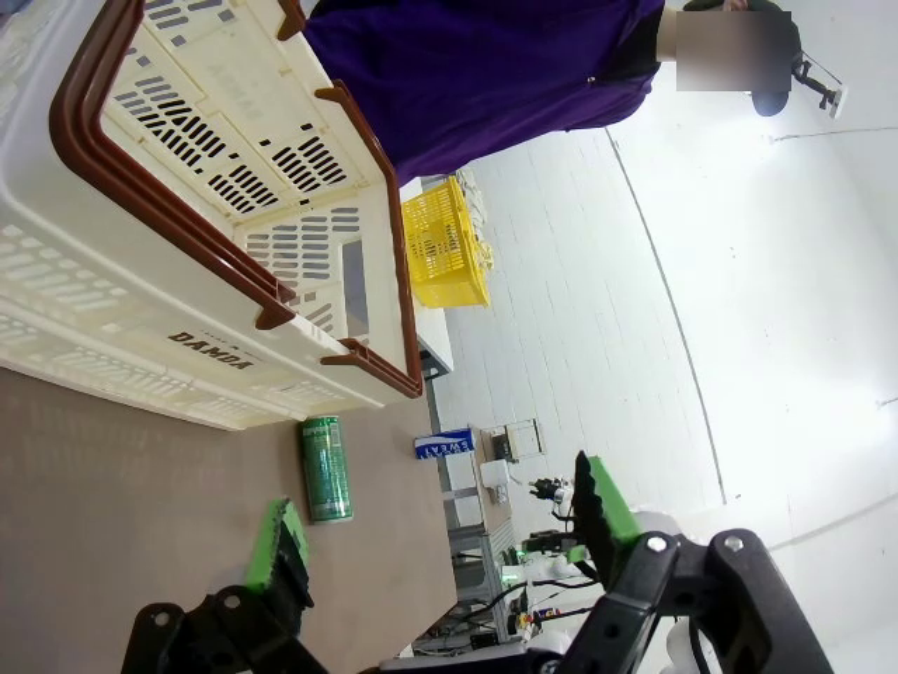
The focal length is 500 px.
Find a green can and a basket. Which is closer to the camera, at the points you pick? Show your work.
Green can: pixel (323, 431), depth: about 59.2 cm
Basket: pixel (446, 259), depth: about 136.2 cm
Compare the depths: 59.2 < 136.2
Closer: green can
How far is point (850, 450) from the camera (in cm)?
309.1
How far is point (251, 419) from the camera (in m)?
0.422
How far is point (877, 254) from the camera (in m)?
3.198
